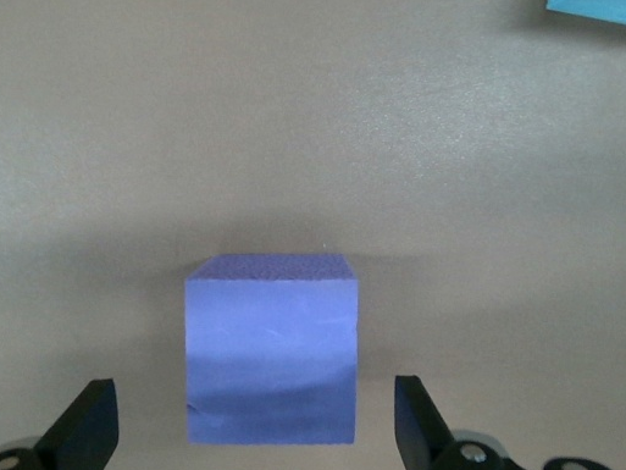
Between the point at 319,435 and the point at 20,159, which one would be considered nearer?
the point at 319,435

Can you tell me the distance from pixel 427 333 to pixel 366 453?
64mm

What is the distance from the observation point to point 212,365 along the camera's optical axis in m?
0.16

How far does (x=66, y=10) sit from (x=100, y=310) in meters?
0.14

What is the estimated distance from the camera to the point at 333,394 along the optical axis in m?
0.16

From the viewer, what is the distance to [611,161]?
0.708 feet

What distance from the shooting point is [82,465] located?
12.3 centimetres

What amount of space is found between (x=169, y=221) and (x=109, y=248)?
0.03 m

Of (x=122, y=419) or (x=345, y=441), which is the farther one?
(x=122, y=419)

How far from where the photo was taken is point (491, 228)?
217 mm

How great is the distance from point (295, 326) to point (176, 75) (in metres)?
0.13

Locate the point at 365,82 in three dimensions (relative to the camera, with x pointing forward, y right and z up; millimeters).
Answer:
(209, 23, 68)

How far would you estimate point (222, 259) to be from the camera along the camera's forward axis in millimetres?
202

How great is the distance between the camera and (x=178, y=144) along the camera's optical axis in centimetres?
20.9

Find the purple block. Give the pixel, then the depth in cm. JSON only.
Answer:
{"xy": [272, 347], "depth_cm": 15.9}

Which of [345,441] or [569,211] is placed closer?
[345,441]

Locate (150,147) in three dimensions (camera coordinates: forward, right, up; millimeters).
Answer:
(209, -74, 40)

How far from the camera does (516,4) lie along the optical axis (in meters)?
0.21
